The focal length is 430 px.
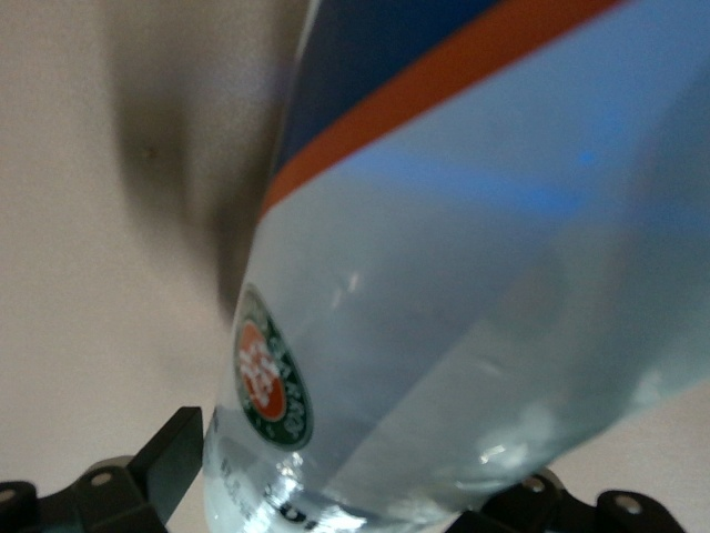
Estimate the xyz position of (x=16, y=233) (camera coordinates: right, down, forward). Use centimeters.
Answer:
(-11.2, -1.2, 13.9)

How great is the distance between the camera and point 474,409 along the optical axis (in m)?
0.102

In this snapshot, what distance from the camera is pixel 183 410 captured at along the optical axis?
0.143m

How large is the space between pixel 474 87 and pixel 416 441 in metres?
0.078

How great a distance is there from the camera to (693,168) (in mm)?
89

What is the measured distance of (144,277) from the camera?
0.488ft

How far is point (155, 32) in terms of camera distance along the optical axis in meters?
0.093

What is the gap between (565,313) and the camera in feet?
0.339

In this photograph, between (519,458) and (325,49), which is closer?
(325,49)

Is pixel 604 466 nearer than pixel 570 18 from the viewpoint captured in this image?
No

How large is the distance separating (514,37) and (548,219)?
0.119 ft

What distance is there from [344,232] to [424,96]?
31 millimetres

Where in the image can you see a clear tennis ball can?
(465,288)

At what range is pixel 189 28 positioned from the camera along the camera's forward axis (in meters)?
0.092

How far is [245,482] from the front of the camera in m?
0.115

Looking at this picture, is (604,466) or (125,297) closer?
(125,297)

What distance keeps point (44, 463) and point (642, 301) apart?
14.13 inches

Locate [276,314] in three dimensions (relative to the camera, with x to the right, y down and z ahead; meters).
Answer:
(-0.019, 0.010, 0.099)
